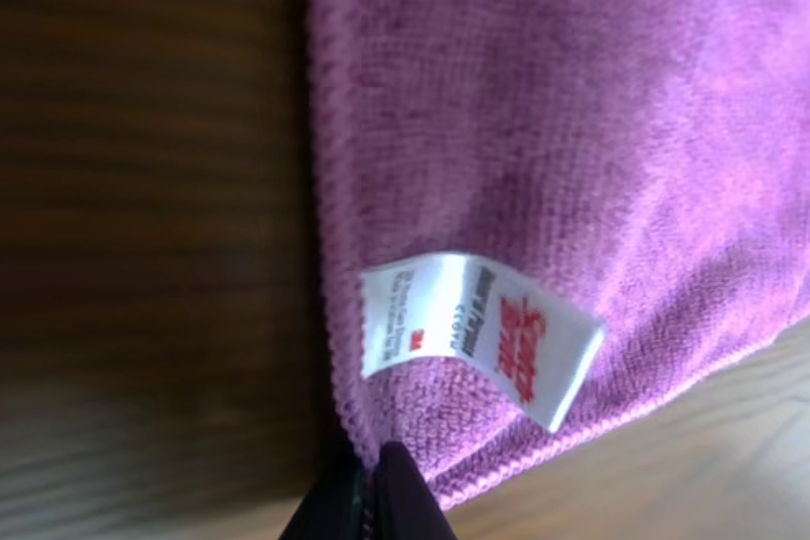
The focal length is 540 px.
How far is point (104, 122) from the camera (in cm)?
5.3
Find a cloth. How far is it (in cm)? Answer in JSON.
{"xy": [615, 135], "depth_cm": 9.5}
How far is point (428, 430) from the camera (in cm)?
10.1
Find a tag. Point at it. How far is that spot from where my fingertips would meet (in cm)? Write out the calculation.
Where the fingertips would meet: pixel (361, 467), depth ≈ 9.5 cm
Tag: pixel (454, 307), depth ≈ 9.2 cm
Ahead = object depth − fingertip depth = 9.2 − 9.5 = -0.3 cm
Right of the fingertips ≈ 1.6 cm
Down from the fingertips ≈ -2.9 cm
Total distance = √(ahead² + right² + down²) = √((-0.3)² + 1.6² + (-2.9)²) = 3.3 cm
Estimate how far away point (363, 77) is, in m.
0.070
